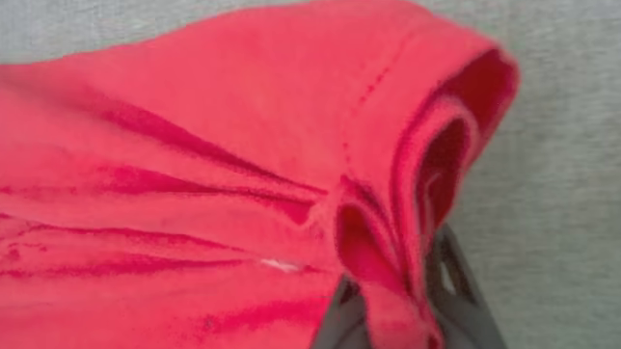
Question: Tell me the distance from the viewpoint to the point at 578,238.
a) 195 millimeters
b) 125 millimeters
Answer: b) 125 millimeters

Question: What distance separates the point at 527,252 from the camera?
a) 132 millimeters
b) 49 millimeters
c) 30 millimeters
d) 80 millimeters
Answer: a) 132 millimeters

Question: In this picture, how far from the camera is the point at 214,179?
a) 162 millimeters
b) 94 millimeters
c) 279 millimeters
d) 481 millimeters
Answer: a) 162 millimeters

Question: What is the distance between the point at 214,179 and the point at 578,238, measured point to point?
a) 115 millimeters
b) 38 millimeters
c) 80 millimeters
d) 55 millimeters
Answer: a) 115 millimeters

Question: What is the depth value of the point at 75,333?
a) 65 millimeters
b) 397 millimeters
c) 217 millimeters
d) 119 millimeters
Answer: c) 217 millimeters

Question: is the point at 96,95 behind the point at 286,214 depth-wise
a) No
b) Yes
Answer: b) Yes

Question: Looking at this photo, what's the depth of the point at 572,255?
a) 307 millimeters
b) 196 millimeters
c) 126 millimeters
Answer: c) 126 millimeters

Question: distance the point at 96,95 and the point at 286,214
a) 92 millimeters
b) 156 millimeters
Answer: a) 92 millimeters

